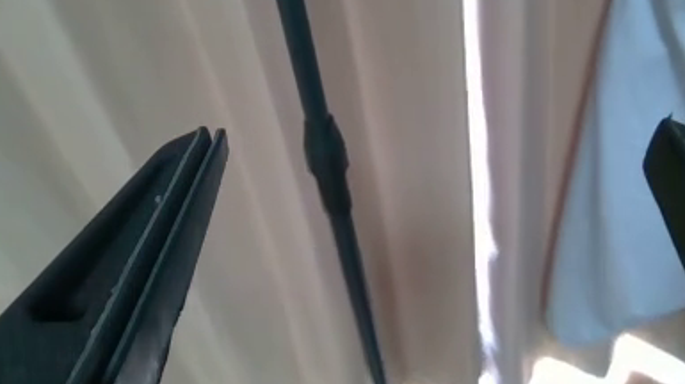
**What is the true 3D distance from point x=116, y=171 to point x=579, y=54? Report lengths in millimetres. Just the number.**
491

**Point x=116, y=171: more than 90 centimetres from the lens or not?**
No

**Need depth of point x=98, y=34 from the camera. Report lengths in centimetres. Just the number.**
53.3

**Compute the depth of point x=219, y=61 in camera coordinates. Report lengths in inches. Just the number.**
21.6

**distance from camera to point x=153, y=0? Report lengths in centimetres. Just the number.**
50.6

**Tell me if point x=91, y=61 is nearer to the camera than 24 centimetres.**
No

